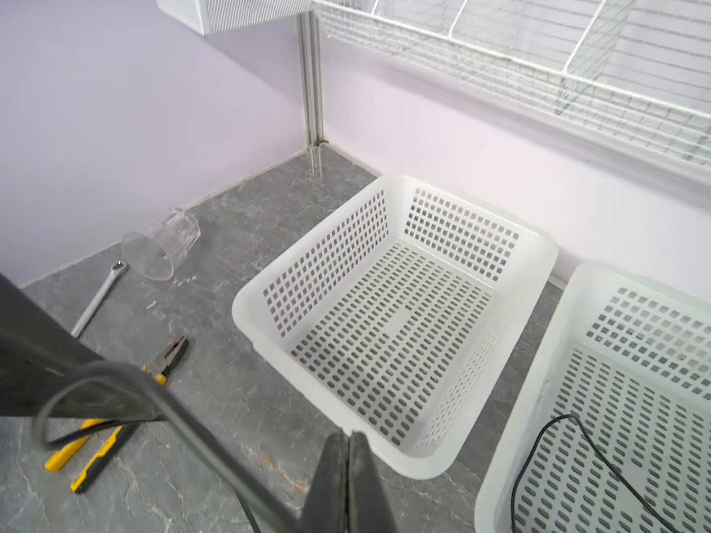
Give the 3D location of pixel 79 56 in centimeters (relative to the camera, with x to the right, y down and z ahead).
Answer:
(-39.2, -27.9, 46.4)

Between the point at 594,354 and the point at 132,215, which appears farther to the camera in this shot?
the point at 132,215

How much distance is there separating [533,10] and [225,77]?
0.51m

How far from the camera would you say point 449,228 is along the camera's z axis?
1.731 ft

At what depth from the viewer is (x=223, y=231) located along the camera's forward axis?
1.980 feet

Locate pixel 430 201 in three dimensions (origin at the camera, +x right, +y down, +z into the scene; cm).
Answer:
(11.5, -9.4, 53.0)

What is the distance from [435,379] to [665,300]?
10.51 inches

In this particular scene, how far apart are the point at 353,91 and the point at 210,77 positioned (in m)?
0.28

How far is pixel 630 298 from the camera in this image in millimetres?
414

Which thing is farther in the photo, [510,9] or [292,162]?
[292,162]

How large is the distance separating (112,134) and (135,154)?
0.152 ft

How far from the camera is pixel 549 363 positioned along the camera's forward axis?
1.106 ft

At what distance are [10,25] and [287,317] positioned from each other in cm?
48.5

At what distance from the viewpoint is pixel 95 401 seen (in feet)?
0.47

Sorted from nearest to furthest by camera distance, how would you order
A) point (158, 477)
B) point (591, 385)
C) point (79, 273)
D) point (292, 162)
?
point (158, 477), point (591, 385), point (79, 273), point (292, 162)

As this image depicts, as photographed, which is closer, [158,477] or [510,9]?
[158,477]

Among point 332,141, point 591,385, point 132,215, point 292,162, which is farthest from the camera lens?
point 332,141

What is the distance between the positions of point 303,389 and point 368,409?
11.7 cm

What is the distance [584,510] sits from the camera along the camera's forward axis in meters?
0.35

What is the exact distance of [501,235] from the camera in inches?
19.02

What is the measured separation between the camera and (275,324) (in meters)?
0.43

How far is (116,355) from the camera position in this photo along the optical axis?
0.44 m

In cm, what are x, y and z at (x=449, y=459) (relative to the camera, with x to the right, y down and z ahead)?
(7.4, 14.3, 28.0)
